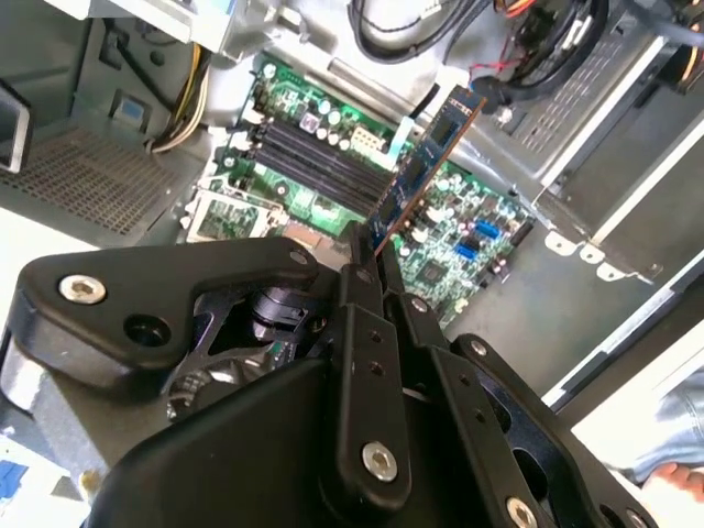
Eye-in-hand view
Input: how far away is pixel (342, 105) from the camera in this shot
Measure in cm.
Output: 30.7 cm, roughly.
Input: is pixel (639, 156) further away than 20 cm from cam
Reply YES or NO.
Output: YES
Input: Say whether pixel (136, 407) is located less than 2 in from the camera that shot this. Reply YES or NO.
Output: NO
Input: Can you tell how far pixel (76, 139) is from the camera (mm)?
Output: 268 mm.
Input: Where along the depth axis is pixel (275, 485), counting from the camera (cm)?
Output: 6.0 cm from the camera.
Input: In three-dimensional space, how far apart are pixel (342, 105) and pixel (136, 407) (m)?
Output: It's about 0.276 m.
